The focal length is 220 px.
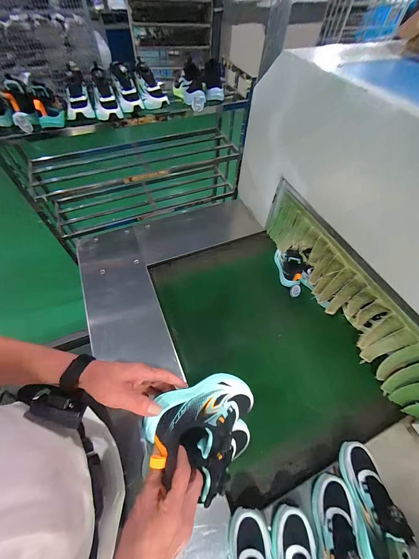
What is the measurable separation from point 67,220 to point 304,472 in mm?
1449

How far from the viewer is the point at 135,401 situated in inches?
12.88

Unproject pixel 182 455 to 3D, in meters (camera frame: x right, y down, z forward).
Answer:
(-0.038, 0.243, 0.308)

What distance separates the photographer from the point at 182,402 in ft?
1.18

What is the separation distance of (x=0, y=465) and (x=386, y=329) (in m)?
0.80

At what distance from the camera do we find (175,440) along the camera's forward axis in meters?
0.32

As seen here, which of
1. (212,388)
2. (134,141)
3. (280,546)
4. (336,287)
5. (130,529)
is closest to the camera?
(130,529)

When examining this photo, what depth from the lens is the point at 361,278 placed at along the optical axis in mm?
635

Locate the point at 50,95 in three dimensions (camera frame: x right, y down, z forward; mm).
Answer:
(-496, -575, 700)

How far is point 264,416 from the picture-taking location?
666mm

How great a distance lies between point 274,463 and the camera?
584mm

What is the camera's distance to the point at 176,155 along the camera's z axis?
1143mm

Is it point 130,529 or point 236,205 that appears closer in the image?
point 130,529

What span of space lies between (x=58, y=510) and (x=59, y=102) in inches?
40.13

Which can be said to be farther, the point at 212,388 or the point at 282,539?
the point at 282,539

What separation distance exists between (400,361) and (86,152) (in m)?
1.49

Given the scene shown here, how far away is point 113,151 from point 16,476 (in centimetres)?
127.3

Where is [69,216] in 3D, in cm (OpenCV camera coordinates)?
(-76.8, -34.8, 123.3)

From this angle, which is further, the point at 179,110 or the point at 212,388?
the point at 179,110

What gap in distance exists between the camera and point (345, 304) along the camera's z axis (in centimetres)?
70.7

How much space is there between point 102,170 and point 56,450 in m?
1.11

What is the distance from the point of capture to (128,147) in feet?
3.79

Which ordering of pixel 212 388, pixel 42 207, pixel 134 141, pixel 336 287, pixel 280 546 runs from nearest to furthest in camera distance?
pixel 212 388
pixel 280 546
pixel 336 287
pixel 42 207
pixel 134 141
